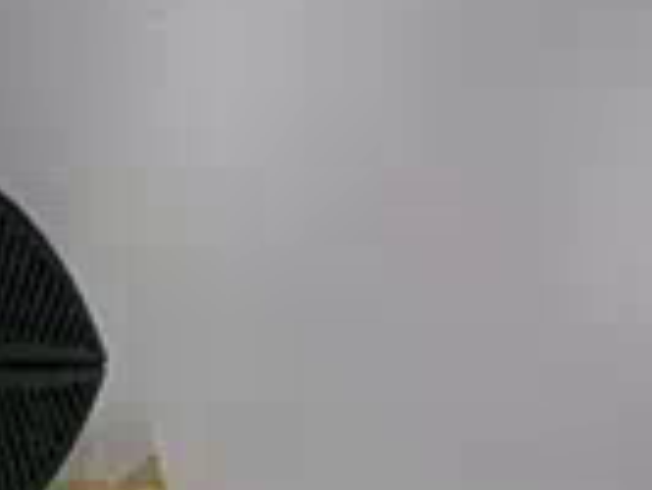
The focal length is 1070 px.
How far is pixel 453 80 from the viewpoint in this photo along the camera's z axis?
1.344 ft

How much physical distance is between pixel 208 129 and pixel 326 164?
47 mm

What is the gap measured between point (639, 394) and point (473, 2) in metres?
0.18

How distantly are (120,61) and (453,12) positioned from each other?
0.16 meters

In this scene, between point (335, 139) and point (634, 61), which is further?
point (634, 61)

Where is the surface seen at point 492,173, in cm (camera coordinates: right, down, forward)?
(6.5, -2.7, 41.5)

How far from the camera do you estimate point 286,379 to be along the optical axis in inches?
12.88

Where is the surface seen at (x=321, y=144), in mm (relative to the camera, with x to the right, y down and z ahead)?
(-1, -32, 356)

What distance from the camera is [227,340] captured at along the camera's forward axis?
1.032 feet

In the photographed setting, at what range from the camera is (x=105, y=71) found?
1.002ft

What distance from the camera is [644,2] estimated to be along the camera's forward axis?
0.52 m

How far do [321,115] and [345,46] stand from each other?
2.9 cm

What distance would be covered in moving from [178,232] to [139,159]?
0.02 m

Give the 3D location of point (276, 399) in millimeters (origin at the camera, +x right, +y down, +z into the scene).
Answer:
(-14, 47, 323)

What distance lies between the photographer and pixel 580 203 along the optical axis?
452 mm

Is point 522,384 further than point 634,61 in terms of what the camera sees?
No

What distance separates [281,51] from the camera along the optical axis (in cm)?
35.1

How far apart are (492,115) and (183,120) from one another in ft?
0.49

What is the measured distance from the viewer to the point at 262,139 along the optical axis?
339 millimetres

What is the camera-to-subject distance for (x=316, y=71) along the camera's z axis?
36.0 cm
